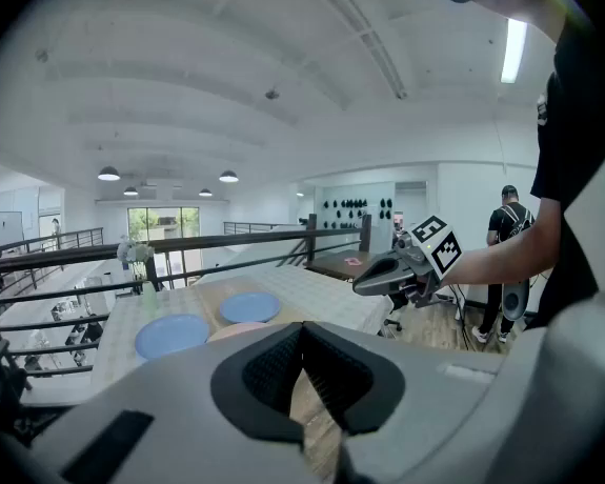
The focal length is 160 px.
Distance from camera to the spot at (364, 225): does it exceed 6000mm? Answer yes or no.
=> No.
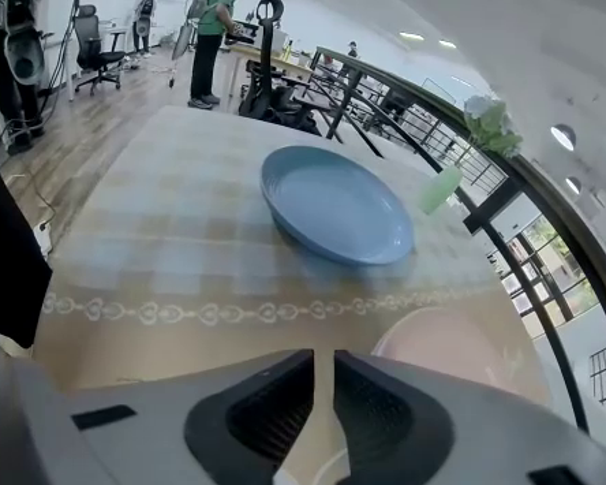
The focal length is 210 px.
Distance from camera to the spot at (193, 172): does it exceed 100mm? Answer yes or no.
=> Yes.
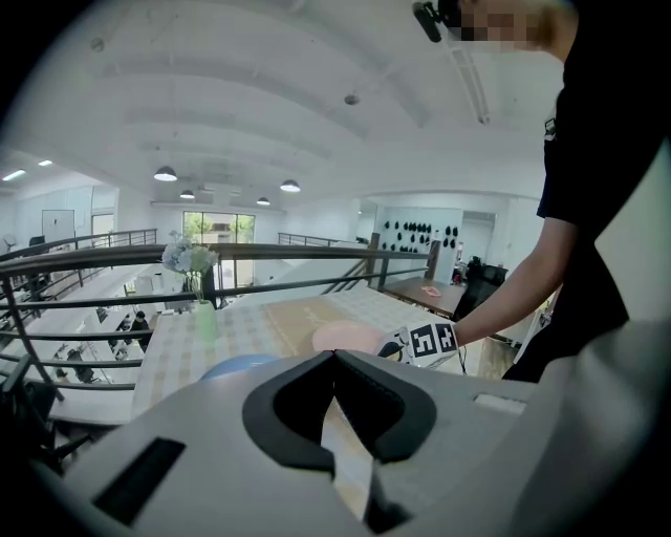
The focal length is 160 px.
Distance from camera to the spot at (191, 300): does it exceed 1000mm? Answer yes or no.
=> No.
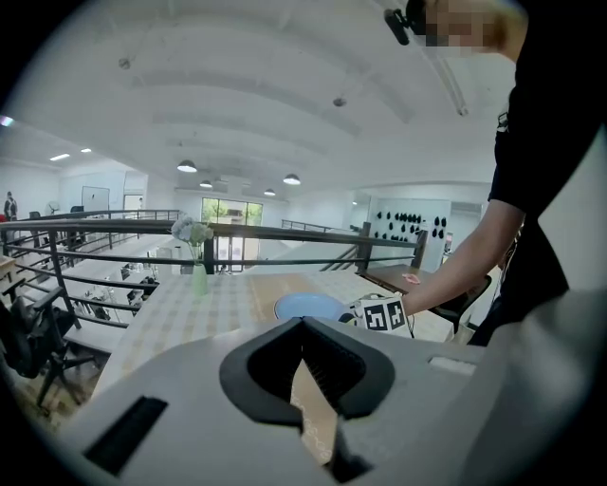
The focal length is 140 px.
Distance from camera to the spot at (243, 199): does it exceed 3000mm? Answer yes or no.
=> Yes.
